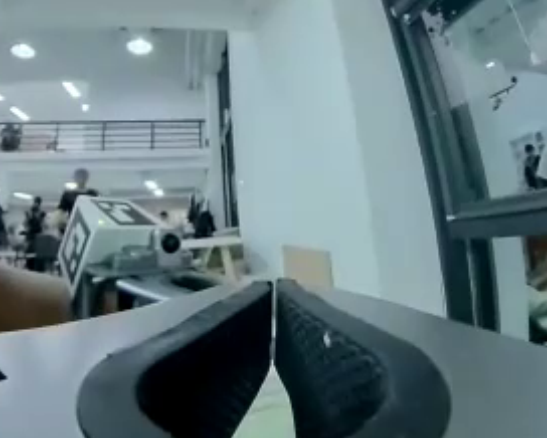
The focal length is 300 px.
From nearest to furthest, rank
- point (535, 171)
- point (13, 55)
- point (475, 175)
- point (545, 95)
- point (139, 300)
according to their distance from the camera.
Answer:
point (139, 300) < point (545, 95) < point (535, 171) < point (475, 175) < point (13, 55)

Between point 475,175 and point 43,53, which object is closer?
point 475,175

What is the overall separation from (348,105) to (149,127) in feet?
19.563

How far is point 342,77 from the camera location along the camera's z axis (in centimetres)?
92.8

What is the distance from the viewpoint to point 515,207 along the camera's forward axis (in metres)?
0.694

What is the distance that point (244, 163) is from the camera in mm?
2615

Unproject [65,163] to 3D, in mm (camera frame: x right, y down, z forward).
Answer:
(-4306, -939, 5502)

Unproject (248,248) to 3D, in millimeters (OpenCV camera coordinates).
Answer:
(-220, 260, 2737)

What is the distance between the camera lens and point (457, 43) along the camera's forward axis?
781mm

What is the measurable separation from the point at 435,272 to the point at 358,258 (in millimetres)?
256

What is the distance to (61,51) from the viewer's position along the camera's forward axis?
4243 millimetres

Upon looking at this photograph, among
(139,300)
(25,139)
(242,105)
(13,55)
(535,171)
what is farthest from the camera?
(25,139)

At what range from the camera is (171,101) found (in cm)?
560.7

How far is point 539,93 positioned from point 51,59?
6504 millimetres

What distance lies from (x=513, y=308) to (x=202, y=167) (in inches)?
229.52

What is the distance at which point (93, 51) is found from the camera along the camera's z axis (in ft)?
14.663

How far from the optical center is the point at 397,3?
0.897m

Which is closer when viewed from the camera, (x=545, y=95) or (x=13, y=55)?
(x=545, y=95)

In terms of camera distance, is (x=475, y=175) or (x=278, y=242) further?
(x=278, y=242)

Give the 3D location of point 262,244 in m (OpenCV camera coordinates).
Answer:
(-0.080, 0.186, 2.277)

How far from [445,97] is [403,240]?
0.502m

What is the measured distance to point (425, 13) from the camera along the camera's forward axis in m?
0.855

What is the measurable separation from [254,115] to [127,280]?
213.4 centimetres
